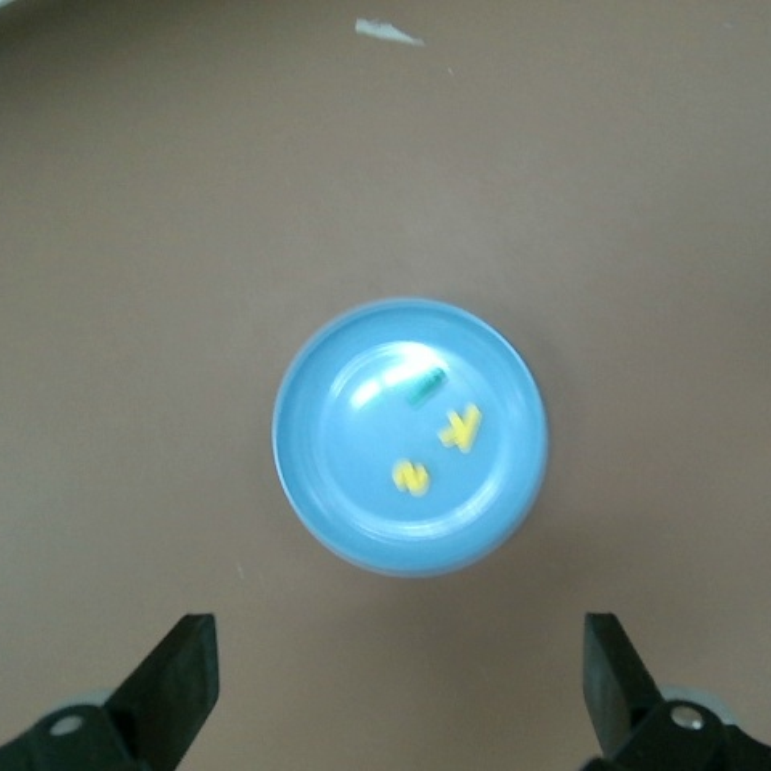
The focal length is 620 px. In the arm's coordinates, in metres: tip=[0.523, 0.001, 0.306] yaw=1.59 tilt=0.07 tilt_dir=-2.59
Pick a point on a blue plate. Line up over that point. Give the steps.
Blue plate: pixel (410, 426)
Going straight down, the gripper lands at: (444, 465)
Error right in the picture ≈ -0.024 m
Error up in the picture ≈ 0.029 m
Picture right, in the arm's axes = (cos(yaw), sin(yaw)) = (cos(1.59), sin(1.59)) = (-0.019, 1.000)
Picture up, in the arm's axes = (-sin(yaw), cos(yaw)) = (-1.000, -0.019)
Move = error right * picture right + error up * picture up = -0.024 * (-0.019, 1.000) + 0.029 * (-1.000, -0.019) = (-0.029, -0.025) m
New position = tip + move = (0.523, 0.001) + (-0.029, -0.025) = (0.494, -0.024) m
Length of the move = sqrt((-0.029)^2 + (-0.025)^2) = 0.038 m
Lined up before moving (within 0.02 m)? 0.038 >= 0.02, so no
